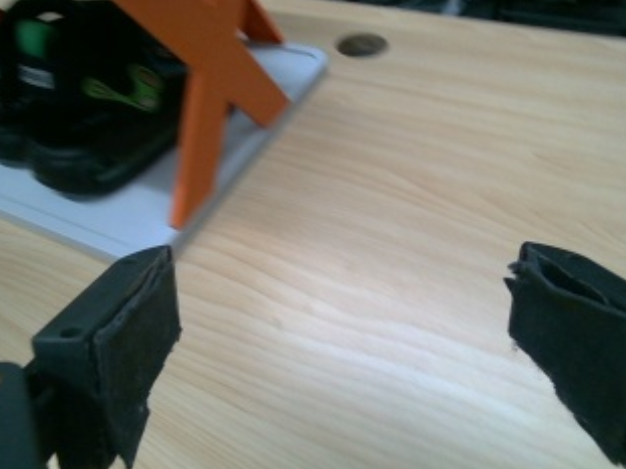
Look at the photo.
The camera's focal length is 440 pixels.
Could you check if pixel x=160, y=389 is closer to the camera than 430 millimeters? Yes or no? Yes
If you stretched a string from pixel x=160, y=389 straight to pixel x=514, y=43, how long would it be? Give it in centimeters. About 41.3 centimeters
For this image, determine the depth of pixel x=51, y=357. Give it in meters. About 0.060 meters
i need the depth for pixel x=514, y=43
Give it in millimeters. About 407 millimeters
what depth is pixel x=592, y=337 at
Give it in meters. About 0.071 meters
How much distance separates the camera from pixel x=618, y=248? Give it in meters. About 0.252 meters
